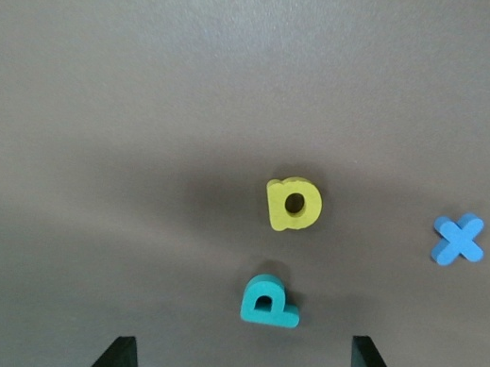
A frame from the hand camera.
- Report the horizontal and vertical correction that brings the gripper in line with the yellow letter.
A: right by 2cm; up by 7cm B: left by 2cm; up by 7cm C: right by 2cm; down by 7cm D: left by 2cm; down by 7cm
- A
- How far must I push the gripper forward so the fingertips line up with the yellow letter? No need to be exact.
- 1cm
